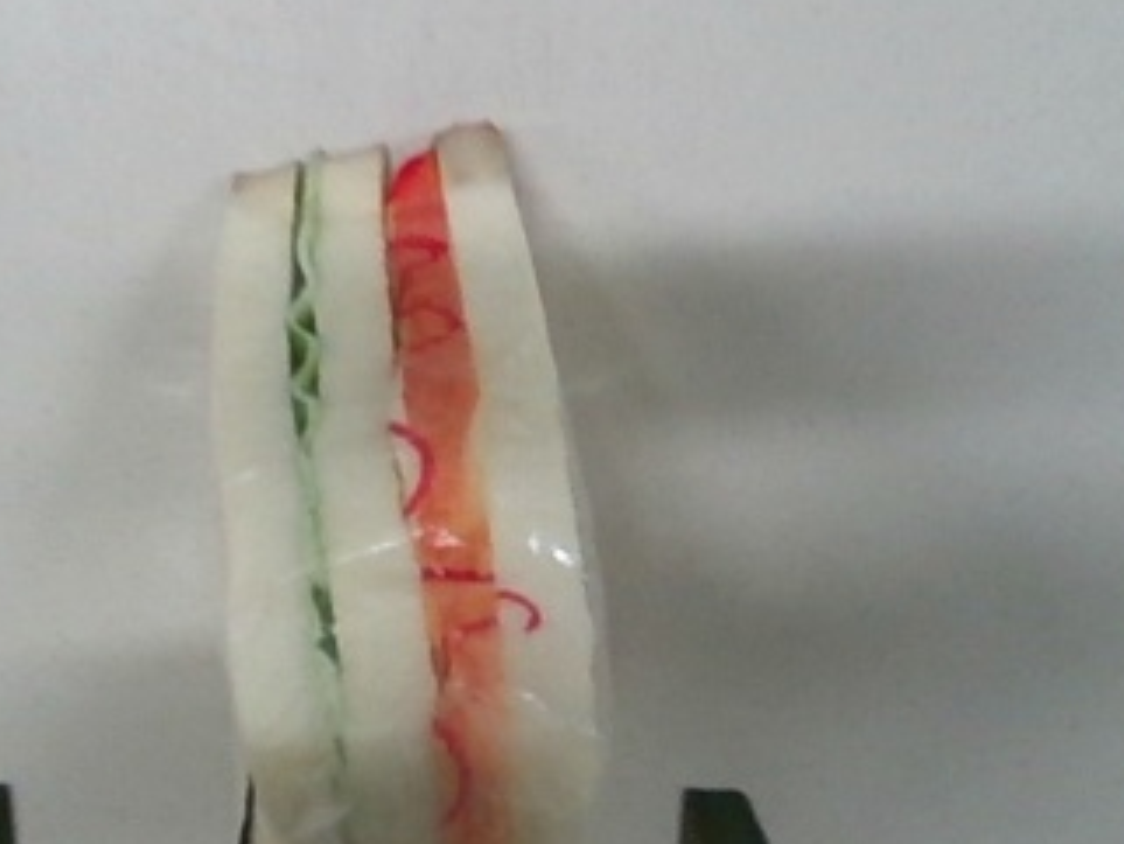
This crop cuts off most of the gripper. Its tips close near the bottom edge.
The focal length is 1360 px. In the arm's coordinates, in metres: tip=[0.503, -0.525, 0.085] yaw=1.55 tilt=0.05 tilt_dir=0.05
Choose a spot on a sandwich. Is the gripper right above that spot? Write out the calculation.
Sandwich: at (407, 726)
Going straight down, the gripper lands at: (359, 811)
Error right in the image ≈ 0.006 m
Error up in the image ≈ 0.007 m
Image right, in the arm's axes = (cos(yaw), sin(yaw)) = (cos(1.55), sin(1.55)) = (0.021, 1.000)
Image up, in the arm's axes = (-sin(yaw), cos(yaw)) = (-1.000, 0.021)
Move = error right · image right + error up · image up = 0.006 · (0.021, 1.000) + 0.007 · (-1.000, 0.021) = (-0.007, 0.006) m
Target = tip + move = (0.503, -0.525) + (-0.007, 0.006) = (0.496, -0.519) m
Length of the move = √((-0.007)² + 0.006²) = 0.009 m
Lined up (within 0.02 m)? 0.009 < 0.02, so yes
